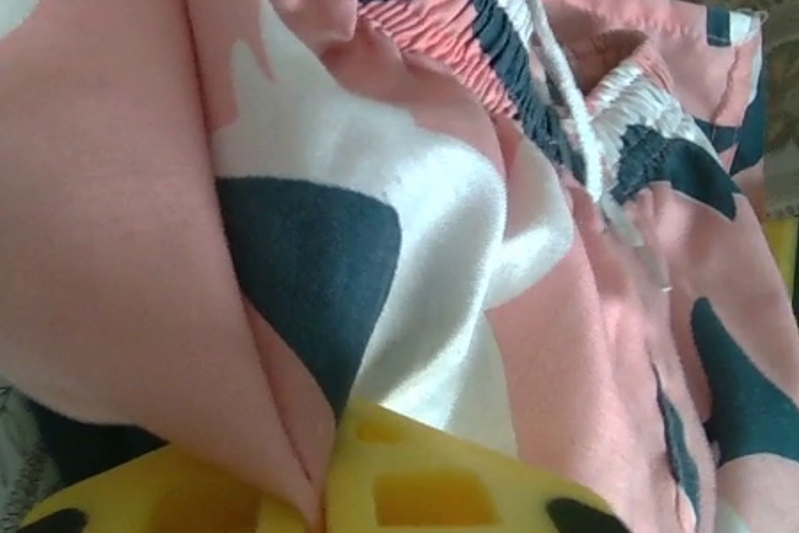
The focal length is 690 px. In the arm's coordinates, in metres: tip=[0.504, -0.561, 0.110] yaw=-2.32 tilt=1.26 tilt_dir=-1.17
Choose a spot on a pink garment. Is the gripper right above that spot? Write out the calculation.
Pink garment: at (66, 210)
Going straight down, the gripper lands at: (315, 428)
Gap right in the image ≈ -0.044 m
Gap up in the image ≈ 0.012 m
Image right, in the arm's axes = (cos(yaw), sin(yaw)) = (cos(-2.32), sin(-2.32)) = (-0.681, -0.732)
Image up, in the arm's axes = (-sin(yaw), cos(yaw)) = (0.732, -0.681)
Move = gap right × image right + gap up × image up = -0.044 × (-0.681, -0.732) + 0.012 × (0.732, -0.681) = (0.039, 0.024) m
Goal = tip + move = (0.504, -0.561) + (0.039, 0.024) = (0.543, -0.537) m
Distance to move = √(0.039² + 0.024²) = 0.046 m
Lined up (within 0.02 m)? 0.046 ≥ 0.02, so no
